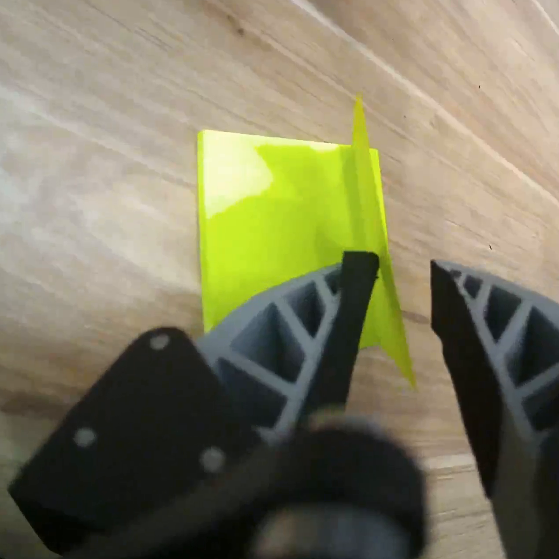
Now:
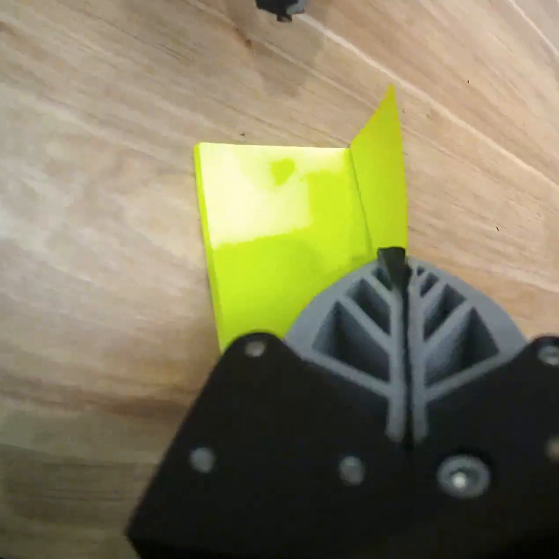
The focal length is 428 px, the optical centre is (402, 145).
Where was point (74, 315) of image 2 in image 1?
[22, 319]
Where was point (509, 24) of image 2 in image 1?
[532, 28]
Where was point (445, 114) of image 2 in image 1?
[450, 123]
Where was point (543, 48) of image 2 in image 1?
out of view
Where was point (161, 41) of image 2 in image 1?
[143, 27]
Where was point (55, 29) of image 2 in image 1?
[29, 9]
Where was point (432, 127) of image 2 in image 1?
[435, 135]
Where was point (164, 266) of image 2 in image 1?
[120, 273]
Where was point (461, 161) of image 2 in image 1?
[461, 174]
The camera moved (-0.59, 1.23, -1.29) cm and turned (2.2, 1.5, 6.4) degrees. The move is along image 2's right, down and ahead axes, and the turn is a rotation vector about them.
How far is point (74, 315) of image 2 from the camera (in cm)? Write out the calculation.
In image 1: (22, 319)
Lens distortion: too large to triangulate
Estimated depth ≈ 9.4 cm
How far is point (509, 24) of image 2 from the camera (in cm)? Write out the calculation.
In image 1: (532, 28)
Lens distortion: small
Without the rotation = (532, 28) rotated by (-2.2, -1.5, -6.4) degrees = (506, 33)
Disparity in y = 33 − 24 = 9 px, too small to triangulate
Estimated depth ≈ 40.3 cm
